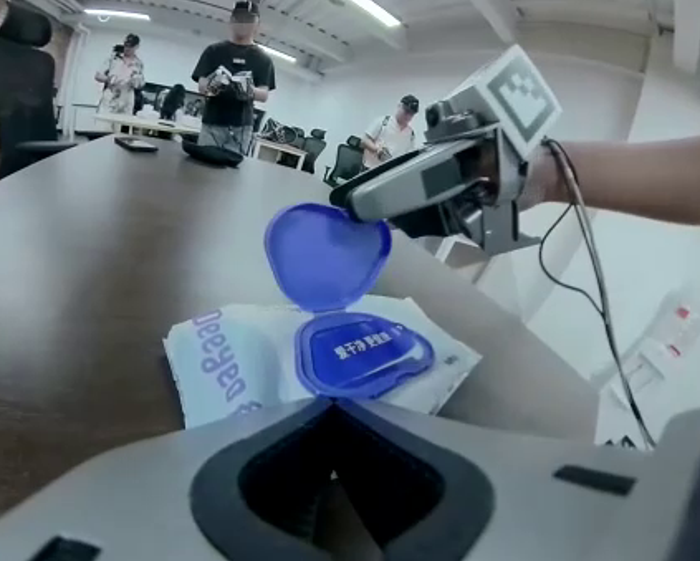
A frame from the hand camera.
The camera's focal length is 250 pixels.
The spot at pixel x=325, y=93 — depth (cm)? About 424.8 centimeters
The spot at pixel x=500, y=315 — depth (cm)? About 41.4 centimeters
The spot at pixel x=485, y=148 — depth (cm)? About 16.5 centimeters
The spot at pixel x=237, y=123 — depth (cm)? About 129.9 centimeters
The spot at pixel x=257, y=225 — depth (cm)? About 33.2 centimeters
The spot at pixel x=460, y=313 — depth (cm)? About 34.9 centimeters
